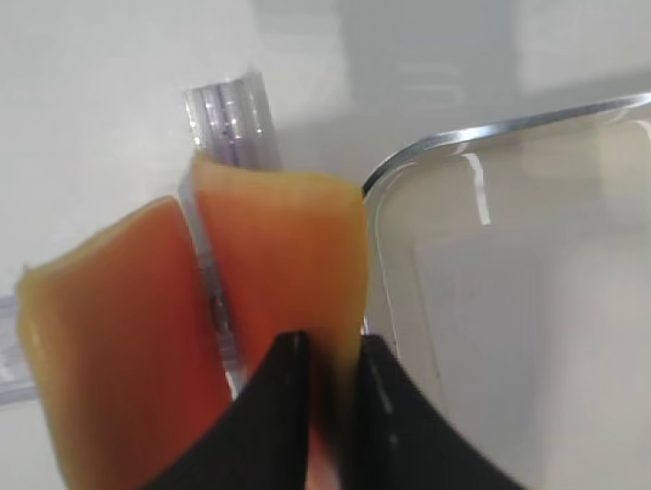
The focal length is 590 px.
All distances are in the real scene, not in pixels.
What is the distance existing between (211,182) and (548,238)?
0.10m

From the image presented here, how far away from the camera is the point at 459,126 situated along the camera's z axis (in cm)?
17.4

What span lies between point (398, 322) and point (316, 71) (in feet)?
0.27

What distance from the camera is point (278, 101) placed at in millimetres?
170

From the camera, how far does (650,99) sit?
0.565 feet

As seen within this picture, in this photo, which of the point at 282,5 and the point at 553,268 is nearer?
the point at 282,5

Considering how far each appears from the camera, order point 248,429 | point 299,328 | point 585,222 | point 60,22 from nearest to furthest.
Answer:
point 248,429 < point 299,328 < point 60,22 < point 585,222

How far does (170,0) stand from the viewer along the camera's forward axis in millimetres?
161

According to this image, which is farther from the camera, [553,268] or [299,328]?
[553,268]

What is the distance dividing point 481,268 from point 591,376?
0.05m

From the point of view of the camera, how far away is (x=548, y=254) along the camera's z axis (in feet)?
0.61

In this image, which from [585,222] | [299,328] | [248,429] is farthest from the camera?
[585,222]

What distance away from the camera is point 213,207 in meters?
0.16

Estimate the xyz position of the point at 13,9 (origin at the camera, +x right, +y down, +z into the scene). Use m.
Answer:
(-0.085, -0.064, 0.161)

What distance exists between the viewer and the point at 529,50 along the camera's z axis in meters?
0.17

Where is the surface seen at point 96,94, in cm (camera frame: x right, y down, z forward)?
(-6.5, -4.3, 16.8)

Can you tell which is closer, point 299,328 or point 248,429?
point 248,429

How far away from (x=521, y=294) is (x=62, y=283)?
14.1 centimetres

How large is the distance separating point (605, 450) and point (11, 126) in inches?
8.46

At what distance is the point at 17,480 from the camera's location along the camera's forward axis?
0.20 metres

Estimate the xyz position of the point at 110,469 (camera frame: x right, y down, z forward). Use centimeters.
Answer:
(-3.5, 3.7, 10.0)

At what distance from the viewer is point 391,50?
167 millimetres
